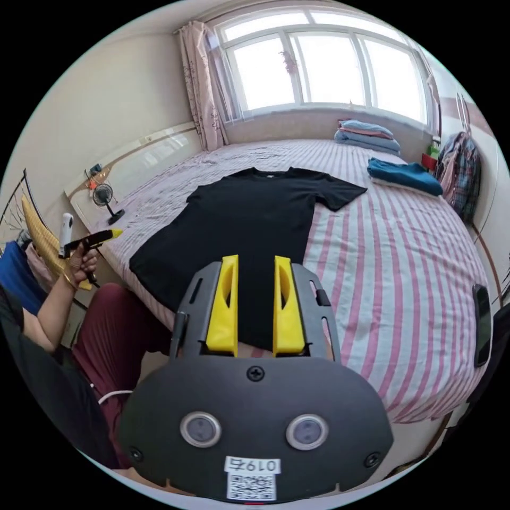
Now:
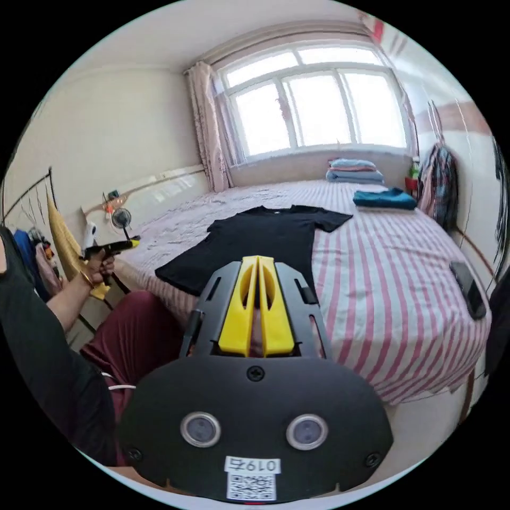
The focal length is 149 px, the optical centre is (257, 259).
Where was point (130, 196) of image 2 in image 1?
[114, 167]
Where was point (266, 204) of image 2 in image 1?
[259, 165]
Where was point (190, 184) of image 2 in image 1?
[183, 143]
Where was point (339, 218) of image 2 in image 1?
[349, 191]
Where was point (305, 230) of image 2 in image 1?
[301, 205]
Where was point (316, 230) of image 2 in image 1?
[317, 207]
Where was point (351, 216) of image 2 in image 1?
[365, 190]
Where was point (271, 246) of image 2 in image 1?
[253, 228]
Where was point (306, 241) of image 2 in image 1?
[301, 223]
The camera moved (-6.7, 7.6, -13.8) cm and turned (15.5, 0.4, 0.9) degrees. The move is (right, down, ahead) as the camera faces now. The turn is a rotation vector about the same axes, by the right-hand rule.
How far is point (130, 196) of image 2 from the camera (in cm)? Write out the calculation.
Match in image 1: (114, 167)
Lens distortion: too large to triangulate
Depth by eye ~ 140.8 cm
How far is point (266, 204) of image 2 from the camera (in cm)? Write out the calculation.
Match in image 1: (259, 165)
Lens distortion: too large to triangulate
Depth by eye ~ 114.7 cm
